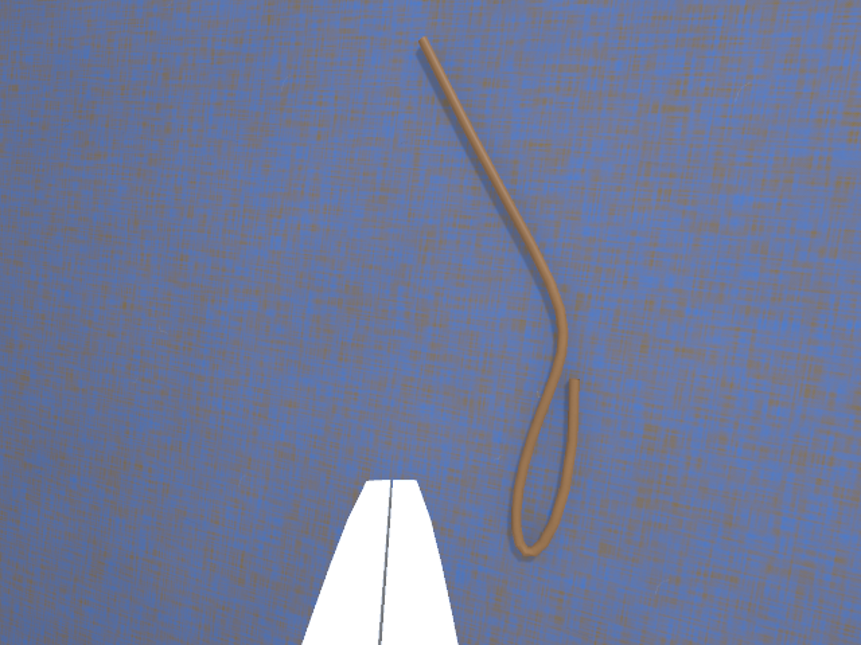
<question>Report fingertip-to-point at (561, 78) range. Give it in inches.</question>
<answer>around 6.4 inches</answer>
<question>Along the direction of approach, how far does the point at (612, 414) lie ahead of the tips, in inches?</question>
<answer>around 2.3 inches</answer>
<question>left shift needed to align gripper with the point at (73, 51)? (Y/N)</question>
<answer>Y</answer>
